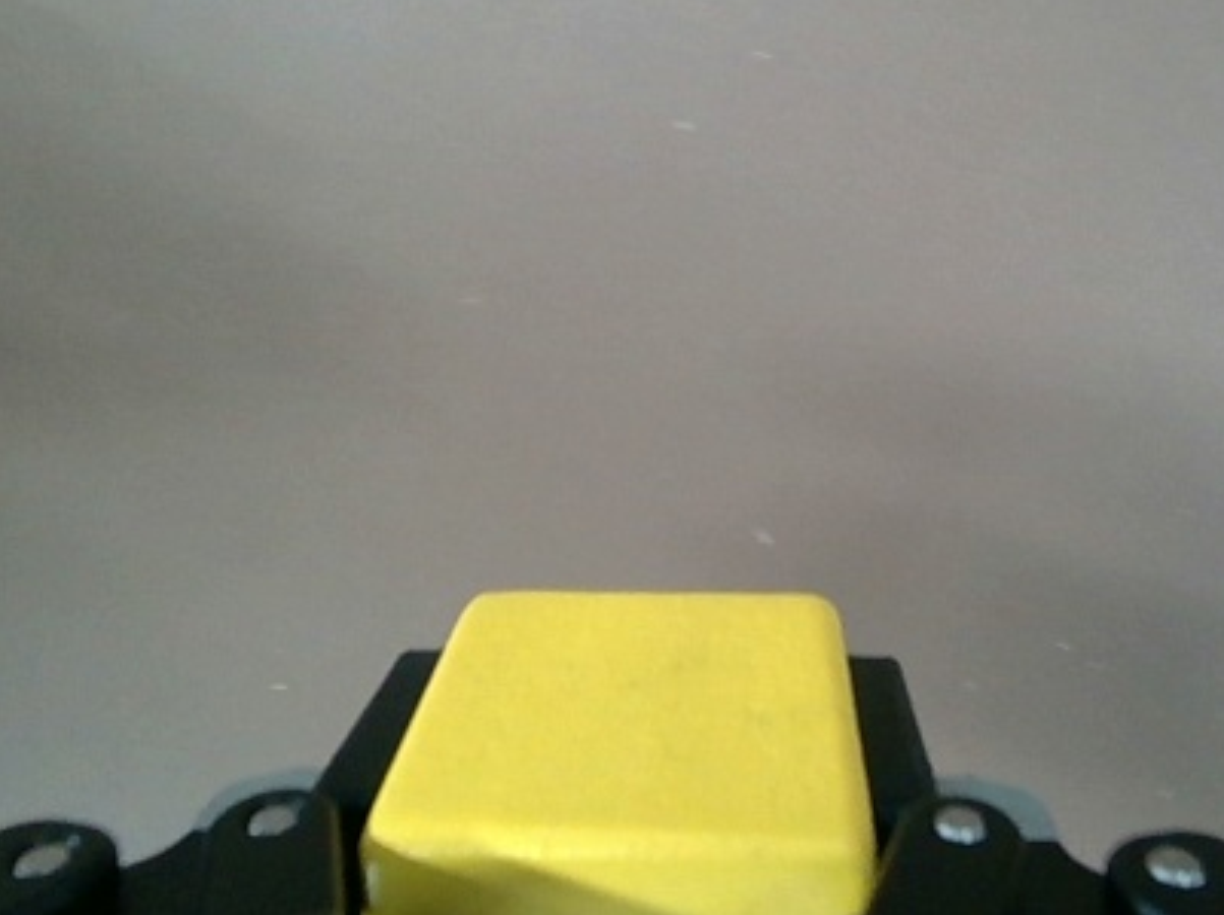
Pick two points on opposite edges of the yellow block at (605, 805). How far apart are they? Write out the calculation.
Actual size ≈ 5.0 cm
Endpoints: (376, 805), (868, 805)
Apparent size = 868 - 376 = 492 px
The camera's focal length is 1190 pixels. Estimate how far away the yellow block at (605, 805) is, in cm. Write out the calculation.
Depth = focal length × actual size / apparent size = 1190 × 5.0 / 492 = 12.1 cm
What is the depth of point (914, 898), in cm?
10.3
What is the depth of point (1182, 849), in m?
0.106
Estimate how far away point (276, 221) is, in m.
0.415
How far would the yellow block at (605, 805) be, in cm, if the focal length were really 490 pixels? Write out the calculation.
Depth = focal length × actual size / apparent size = 490 × 5.0 / 492 = 5.0 cm
